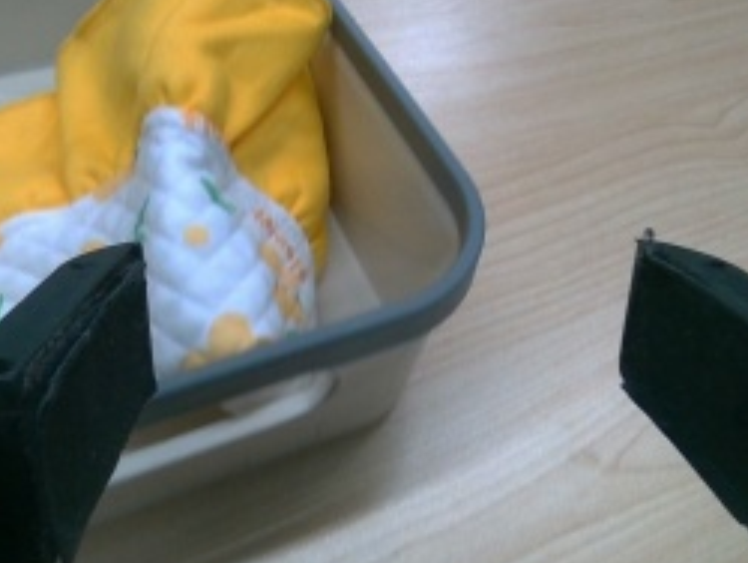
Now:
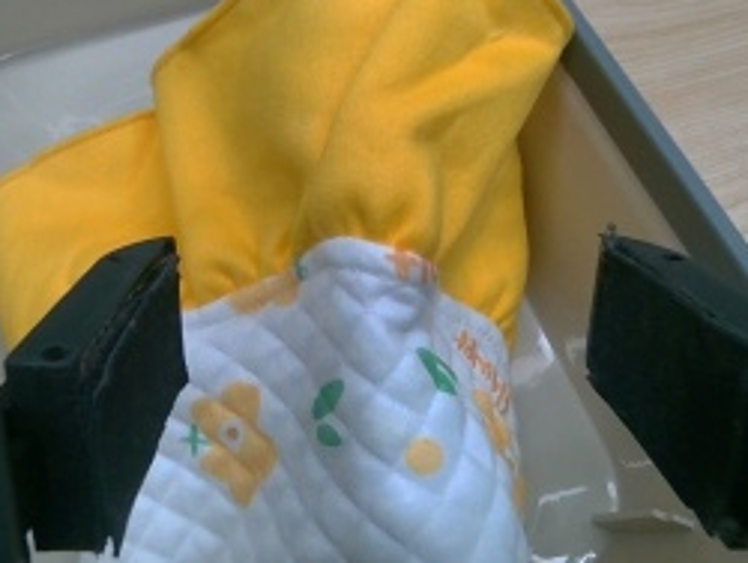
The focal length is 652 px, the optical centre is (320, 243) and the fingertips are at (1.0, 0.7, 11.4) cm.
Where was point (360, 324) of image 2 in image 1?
[162, 161]
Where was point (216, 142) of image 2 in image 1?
[95, 95]
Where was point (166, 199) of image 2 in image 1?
[58, 141]
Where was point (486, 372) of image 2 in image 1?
[280, 244]
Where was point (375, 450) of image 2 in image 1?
[163, 233]
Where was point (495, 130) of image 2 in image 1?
[271, 62]
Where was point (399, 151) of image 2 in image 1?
[190, 53]
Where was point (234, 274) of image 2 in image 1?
[98, 176]
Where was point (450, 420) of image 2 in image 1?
[220, 223]
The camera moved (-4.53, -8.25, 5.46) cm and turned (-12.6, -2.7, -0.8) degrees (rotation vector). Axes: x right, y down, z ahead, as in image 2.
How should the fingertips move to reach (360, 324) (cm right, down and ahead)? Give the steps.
Match in image 1: (162, 161)
Lens distortion: small
With the camera's turn undone = (162, 161) rotated by (12.6, 2.7, 0.8) degrees = (189, 8)
Shift in y = 8 − 324 = -316 px
Pixels from centre = 8 − 243 = -235 px
Depth = (focal length × move down − pixels from centre × move ahead) / shift = (652 × (-8.25) − (-235) × 5.46) / (-316) = (-5379 − (-1283.1)) / (-316) = -4095.9 / (-316) = 13.0 cm
Right of the camera = (x − centre x) × depth / focal length = (360 − 320) × 13.0 / 652 = 0.8 cm
Down from the camera = (y − centre y) × depth / focal length = (324 − 243) × 13.0 / 652 = 1.6 cm
Offset = (right, down, depth) − fingertips = (0.8, 1.6, 13.0) − (1.0, 0.7, 11.4) = (-0.2, 0.9, 1.6) cm
If I closed now, would that point be between the fingertips? maybe
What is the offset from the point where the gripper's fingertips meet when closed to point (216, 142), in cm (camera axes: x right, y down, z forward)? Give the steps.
Match in image 1: (95, 95)
Lens distortion: small
With the camera's turn undone = (95, 95) rotated by (12.6, 2.7, 0.8) degrees = (116, -66)
Shift in y = -66 − 142 = -208 px
Pixels from centre = -66 − 243 = -309 px
Depth = (focal length × move down − pixels from centre × move ahead) / shift = (652 × (-8.25) − (-309) × 5.46) / (-208) = (-5379 − (-1687.14)) / (-208) = -3691.86 / (-208) = 17.7 cm
Right of the camera = (x − centre x) × depth / focal length = (216 − 320) × 17.7 / 652 = -2.8 cm
Down from the camera = (y − centre y) × depth / focal length = (142 − 243) × 17.7 / 652 = -2.7 cm
Offset = (right, down, depth) − fingertips = (-2.8, -2.7, 17.7) − (1.0, 0.7, 11.4) = (-3.8, -3.4, 6.3) cm
If I closed now, would that point be between the fingertips? no
